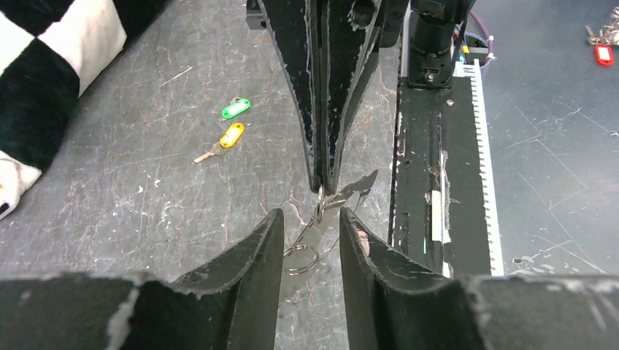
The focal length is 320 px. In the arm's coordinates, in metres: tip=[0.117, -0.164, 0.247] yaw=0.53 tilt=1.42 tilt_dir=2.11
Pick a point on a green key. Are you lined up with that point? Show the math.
Green key: at (241, 103)
Where the gripper would land, going straight down: (331, 301)
Offset right in the picture ≈ -0.133 m
Offset up in the picture ≈ 0.305 m
Picture right, in the arm's axes = (cos(yaw), sin(yaw)) = (cos(0.53), sin(0.53)) = (0.863, 0.506)
Picture up, in the arm's axes = (-sin(yaw), cos(yaw)) = (-0.506, 0.863)
Move = offset right × picture right + offset up × picture up = -0.133 × (0.863, 0.506) + 0.305 × (-0.506, 0.863) = (-0.269, 0.196) m
New position = tip + move = (0.117, -0.164) + (-0.269, 0.196) = (-0.152, 0.032) m
Distance to move = √((-0.269)² + 0.196²) = 0.333 m
Lined up (within 0.02 m)? 0.333 ≥ 0.02, so no
